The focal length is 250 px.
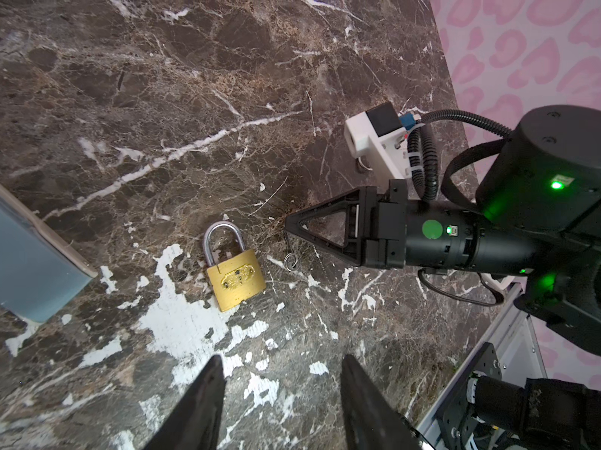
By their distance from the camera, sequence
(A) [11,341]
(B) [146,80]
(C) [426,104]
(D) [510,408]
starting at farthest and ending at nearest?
(C) [426,104]
(D) [510,408]
(B) [146,80]
(A) [11,341]

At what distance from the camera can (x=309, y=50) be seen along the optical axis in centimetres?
33.3

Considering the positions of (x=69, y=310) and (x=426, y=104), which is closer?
(x=69, y=310)

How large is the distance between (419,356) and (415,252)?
0.810 ft

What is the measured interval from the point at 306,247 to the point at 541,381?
1.259 ft

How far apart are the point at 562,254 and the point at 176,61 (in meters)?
0.345

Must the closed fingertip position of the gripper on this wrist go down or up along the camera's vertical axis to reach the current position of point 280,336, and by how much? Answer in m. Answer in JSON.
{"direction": "down", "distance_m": 0.058}

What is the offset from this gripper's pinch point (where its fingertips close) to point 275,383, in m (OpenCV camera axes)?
(-0.017, 0.097, 0.158)

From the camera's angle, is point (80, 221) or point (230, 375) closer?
point (80, 221)

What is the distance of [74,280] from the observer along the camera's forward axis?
0.143m

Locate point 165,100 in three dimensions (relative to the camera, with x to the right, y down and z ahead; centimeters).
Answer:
(-12.4, -10.7, 22.1)

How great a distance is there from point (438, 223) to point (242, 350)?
202 millimetres

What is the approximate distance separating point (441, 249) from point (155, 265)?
0.770ft

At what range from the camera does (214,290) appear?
215 millimetres

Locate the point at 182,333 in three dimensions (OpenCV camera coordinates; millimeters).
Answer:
(-101, 87, 207)

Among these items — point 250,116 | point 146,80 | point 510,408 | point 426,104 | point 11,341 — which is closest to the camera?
point 11,341

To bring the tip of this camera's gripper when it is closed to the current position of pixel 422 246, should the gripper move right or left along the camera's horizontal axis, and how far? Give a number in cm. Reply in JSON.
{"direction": "right", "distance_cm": 10.7}

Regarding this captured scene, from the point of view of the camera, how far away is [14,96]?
0.162 meters

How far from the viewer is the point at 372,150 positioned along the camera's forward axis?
244 mm

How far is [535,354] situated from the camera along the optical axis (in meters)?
0.623

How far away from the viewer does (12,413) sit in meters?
0.145

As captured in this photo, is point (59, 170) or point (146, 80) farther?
point (146, 80)

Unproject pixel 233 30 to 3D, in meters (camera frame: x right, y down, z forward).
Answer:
(-0.074, -0.199, 0.271)

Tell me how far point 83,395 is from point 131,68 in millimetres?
245

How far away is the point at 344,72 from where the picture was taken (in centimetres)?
36.7

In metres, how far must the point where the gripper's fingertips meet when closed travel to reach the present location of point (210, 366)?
0.025

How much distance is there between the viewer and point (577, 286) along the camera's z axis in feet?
0.604
